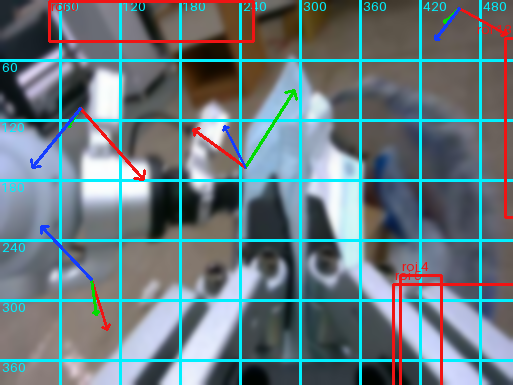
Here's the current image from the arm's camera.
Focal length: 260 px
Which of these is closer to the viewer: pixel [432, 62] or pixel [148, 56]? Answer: Pixel [432, 62].
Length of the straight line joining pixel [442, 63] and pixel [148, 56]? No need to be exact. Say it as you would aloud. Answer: Two hundred four centimetres.
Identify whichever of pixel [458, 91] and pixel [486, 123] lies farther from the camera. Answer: Pixel [458, 91].
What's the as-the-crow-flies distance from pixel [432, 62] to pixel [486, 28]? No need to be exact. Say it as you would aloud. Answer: Twenty centimetres.
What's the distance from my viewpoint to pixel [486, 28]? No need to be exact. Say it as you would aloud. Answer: Ninety-three centimetres.
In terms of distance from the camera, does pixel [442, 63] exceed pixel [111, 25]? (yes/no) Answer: No.
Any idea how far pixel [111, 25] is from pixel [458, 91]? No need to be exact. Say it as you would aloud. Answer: Two hundred fourteen centimetres.
